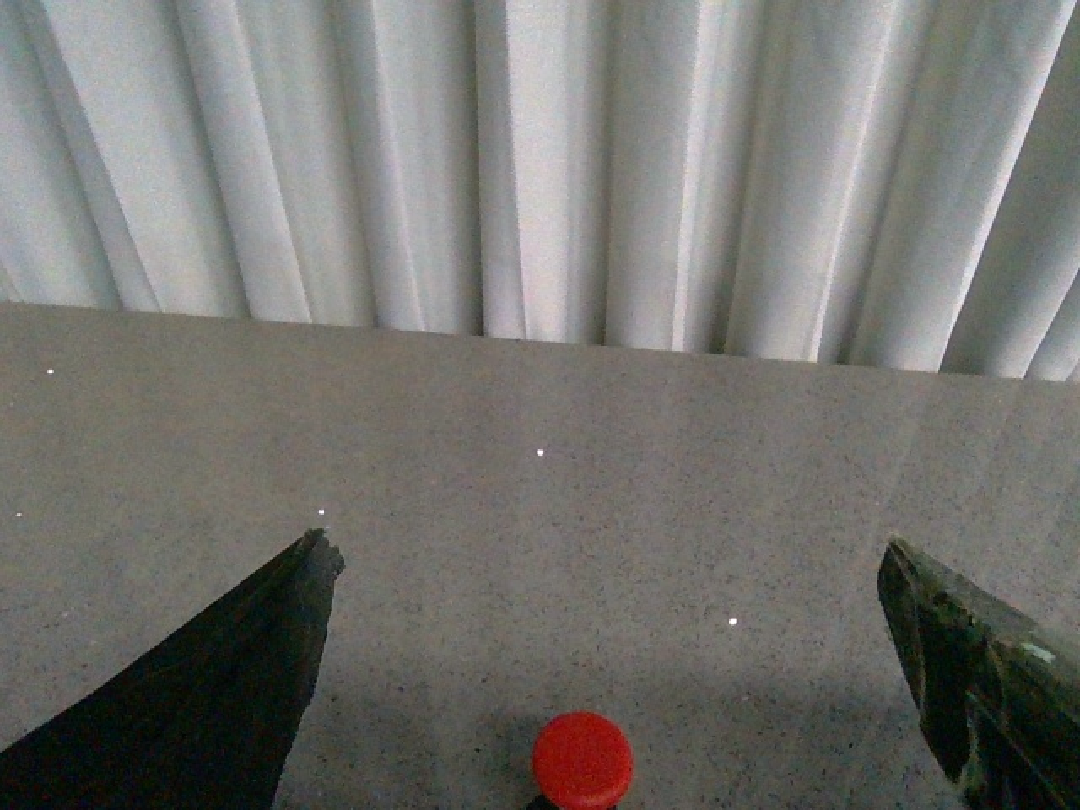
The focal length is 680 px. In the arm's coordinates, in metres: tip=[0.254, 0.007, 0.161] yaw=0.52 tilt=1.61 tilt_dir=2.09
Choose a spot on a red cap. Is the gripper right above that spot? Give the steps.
Red cap: at (583, 760)
Going straight down, the gripper lands: below the image
Offset right in the image ≈ 0.011 m
Offset up in the image ≈ 0.078 m
Image right, in the arm's axes = (cos(yaw), sin(yaw)) = (cos(0.52), sin(0.52)) = (0.868, 0.497)
Image up, in the arm's axes = (-sin(yaw), cos(yaw)) = (-0.497, 0.868)
Move = offset right × image right + offset up × image up = 0.011 × (0.868, 0.497) + 0.078 × (-0.497, 0.868) = (-0.029, 0.073) m
Target = tip + move = (0.254, 0.007) + (-0.029, 0.073) = (0.225, 0.080) m
Length of the move = √((-0.029)² + 0.073²) = 0.079 m
Lined up (within 0.02 m)? 0.079 ≥ 0.02, so no
